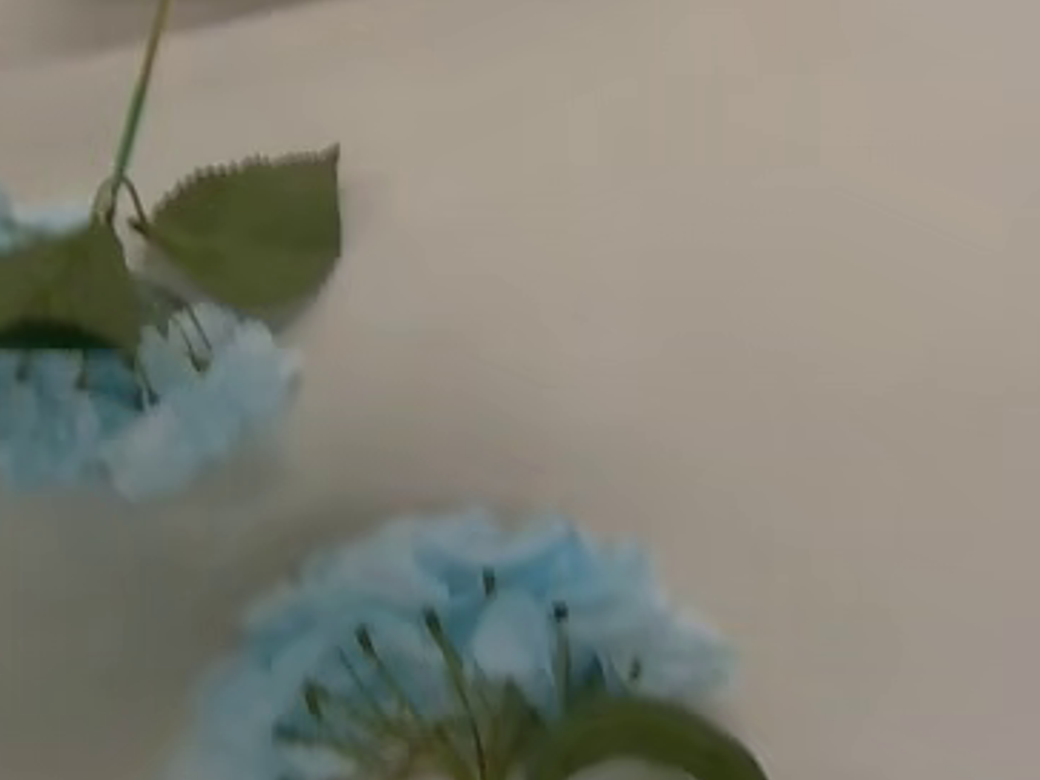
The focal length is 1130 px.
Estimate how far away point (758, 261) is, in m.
0.487
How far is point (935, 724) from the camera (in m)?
0.392
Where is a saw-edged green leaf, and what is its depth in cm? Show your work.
Location: (261, 238)
Opposite edges: (161, 251), (337, 226)
Span in pixels = √((337 − 161)² + (251 − 226)²) = 178 px
True span ≈ 7.9 cm
Distance from the camera = focal length × true span / span in pixels = 1130 × 7.9 / 178 = 50.2 cm
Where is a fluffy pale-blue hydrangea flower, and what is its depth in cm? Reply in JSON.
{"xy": [547, 612], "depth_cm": 33.8}
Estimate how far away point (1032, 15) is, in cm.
54.9
